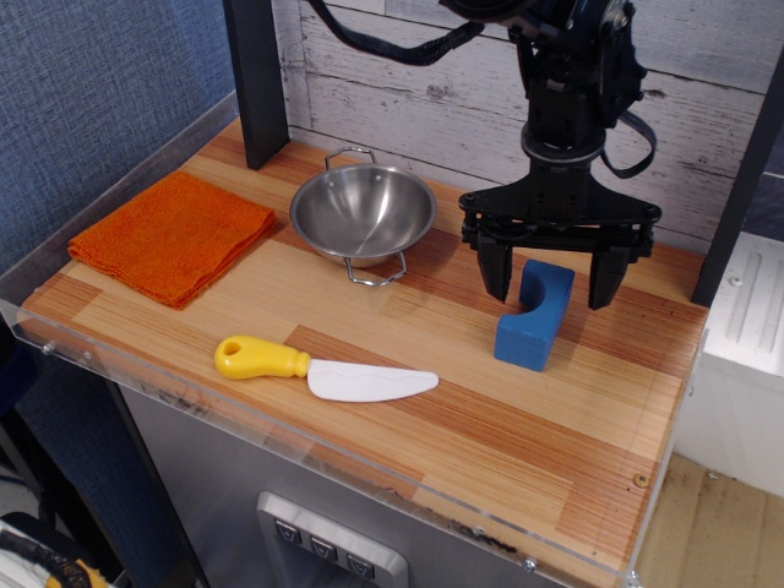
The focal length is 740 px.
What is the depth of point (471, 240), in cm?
41.6
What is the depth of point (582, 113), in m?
0.33
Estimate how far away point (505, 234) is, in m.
0.41
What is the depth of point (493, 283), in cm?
42.5
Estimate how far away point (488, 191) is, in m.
0.40
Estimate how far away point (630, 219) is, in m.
0.38
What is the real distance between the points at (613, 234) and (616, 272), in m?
0.02
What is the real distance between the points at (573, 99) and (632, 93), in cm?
3.7
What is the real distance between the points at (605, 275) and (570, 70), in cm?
11.7
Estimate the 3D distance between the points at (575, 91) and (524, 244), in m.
0.10
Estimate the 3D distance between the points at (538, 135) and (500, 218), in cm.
6.3
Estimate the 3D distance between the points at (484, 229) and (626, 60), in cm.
11.7
